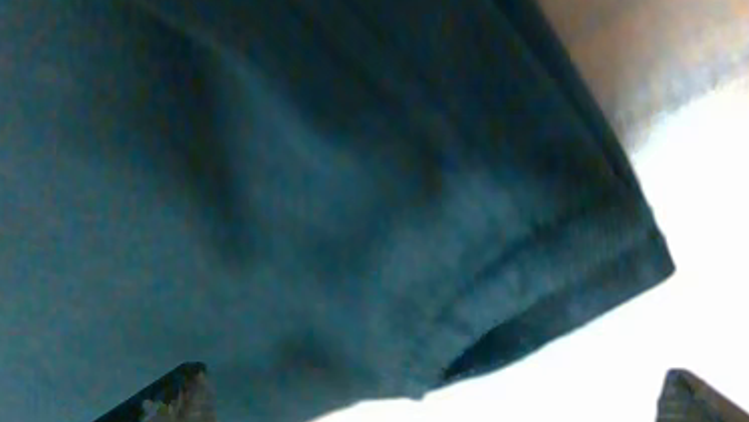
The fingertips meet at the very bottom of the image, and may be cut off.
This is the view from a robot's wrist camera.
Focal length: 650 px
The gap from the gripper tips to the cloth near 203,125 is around 0.058 meters.
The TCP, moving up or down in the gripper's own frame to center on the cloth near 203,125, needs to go 0.036 meters up.
